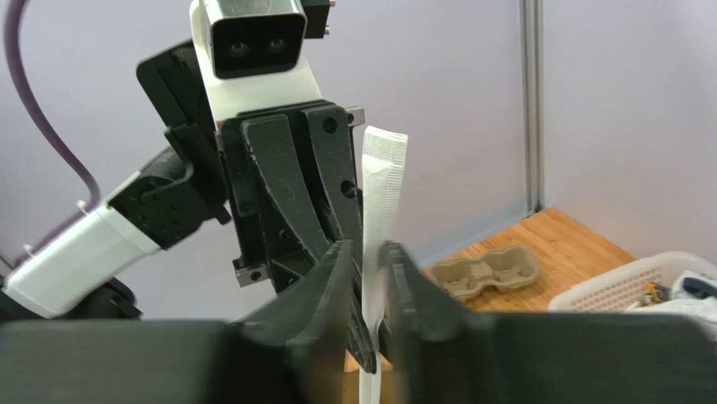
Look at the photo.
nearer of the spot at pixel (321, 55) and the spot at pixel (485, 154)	The spot at pixel (321, 55)
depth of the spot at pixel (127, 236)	319 mm
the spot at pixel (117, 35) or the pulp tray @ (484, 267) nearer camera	The spot at pixel (117, 35)
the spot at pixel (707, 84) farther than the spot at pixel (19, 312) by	184 mm
